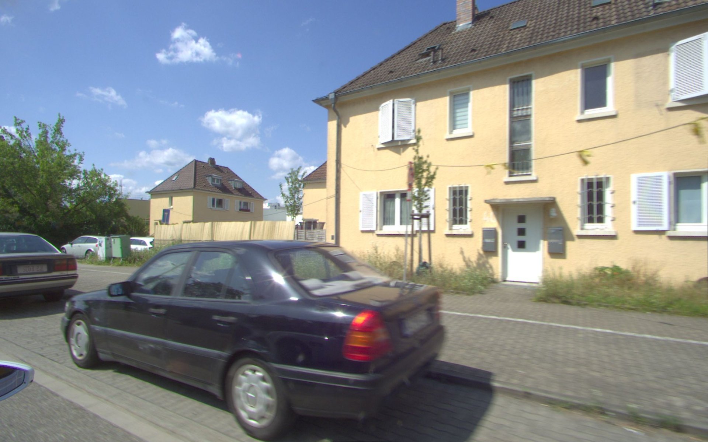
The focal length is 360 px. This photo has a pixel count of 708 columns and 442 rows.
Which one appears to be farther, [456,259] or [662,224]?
[456,259]

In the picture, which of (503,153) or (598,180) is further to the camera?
(503,153)

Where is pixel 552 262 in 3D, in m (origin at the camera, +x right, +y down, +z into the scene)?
(5.32, 0.90, 9.69)

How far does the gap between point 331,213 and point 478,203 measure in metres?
5.39

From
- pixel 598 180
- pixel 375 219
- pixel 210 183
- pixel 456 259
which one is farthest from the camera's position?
pixel 210 183

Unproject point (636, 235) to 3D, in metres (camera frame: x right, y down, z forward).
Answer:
(6.80, 0.18, 8.74)

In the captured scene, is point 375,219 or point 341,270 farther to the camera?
point 375,219

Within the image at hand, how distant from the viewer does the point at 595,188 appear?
9.35 metres

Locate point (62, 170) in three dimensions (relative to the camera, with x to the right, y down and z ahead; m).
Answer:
(-21.35, -4.03, 26.48)

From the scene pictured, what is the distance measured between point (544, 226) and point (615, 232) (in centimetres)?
158

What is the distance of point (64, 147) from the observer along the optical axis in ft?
102

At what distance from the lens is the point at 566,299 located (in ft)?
23.8

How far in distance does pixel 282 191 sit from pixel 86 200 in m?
21.0

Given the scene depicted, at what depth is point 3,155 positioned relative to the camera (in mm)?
25487

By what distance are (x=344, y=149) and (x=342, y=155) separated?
221mm

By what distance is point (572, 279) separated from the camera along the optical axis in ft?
26.9

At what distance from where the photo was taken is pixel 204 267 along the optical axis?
10.9 feet

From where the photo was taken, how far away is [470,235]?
1086 centimetres

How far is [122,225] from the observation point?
114ft

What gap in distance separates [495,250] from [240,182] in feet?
139

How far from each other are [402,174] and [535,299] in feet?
19.6

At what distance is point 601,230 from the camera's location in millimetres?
9222

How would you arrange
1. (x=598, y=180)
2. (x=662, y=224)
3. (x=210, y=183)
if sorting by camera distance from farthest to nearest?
(x=210, y=183)
(x=598, y=180)
(x=662, y=224)
